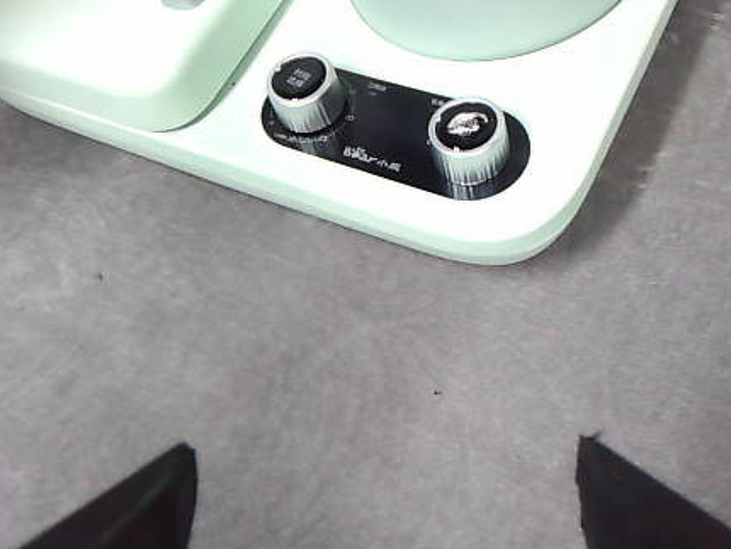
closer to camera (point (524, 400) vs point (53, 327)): point (524, 400)
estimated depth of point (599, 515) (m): 0.11
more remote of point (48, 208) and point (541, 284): point (48, 208)
